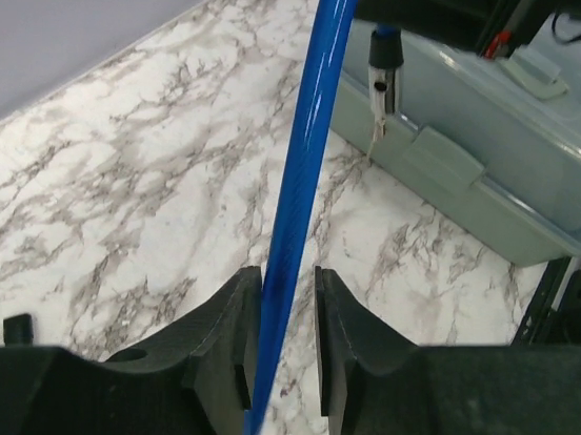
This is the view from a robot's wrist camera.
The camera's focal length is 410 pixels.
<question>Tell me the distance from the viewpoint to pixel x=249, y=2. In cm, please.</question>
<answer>74.2 cm</answer>
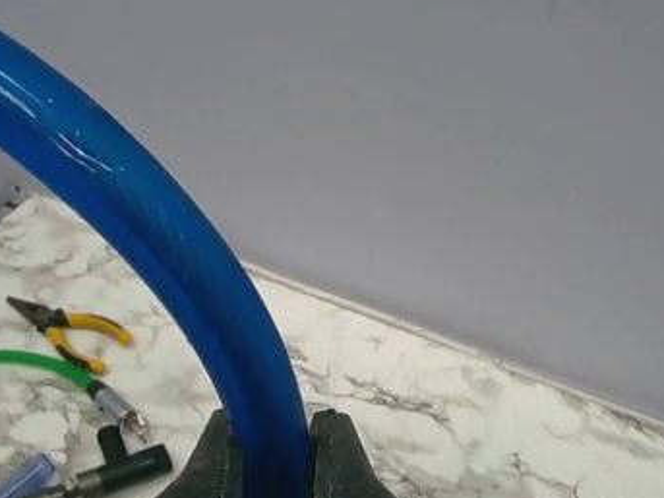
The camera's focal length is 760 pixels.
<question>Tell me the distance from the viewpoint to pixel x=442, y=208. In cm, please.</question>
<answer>62.0 cm</answer>
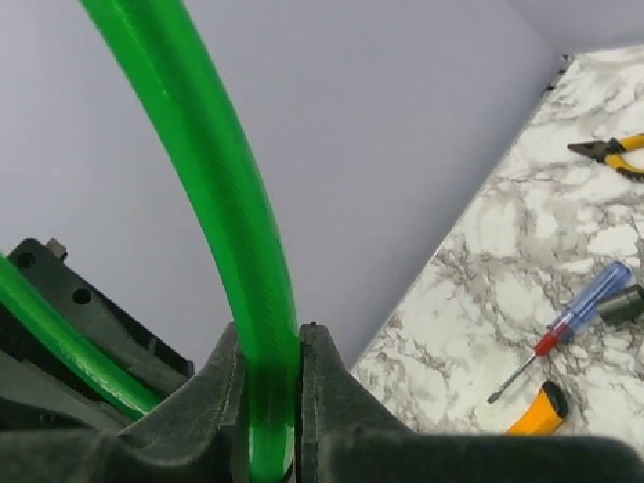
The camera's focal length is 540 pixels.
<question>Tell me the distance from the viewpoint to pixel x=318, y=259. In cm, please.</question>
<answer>83.9 cm</answer>
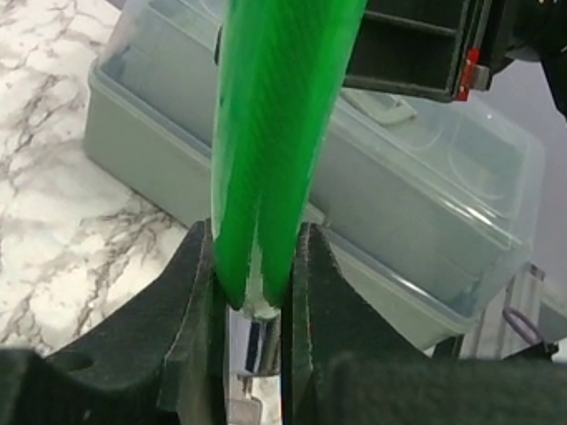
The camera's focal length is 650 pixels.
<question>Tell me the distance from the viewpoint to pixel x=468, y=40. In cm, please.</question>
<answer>22.7 cm</answer>
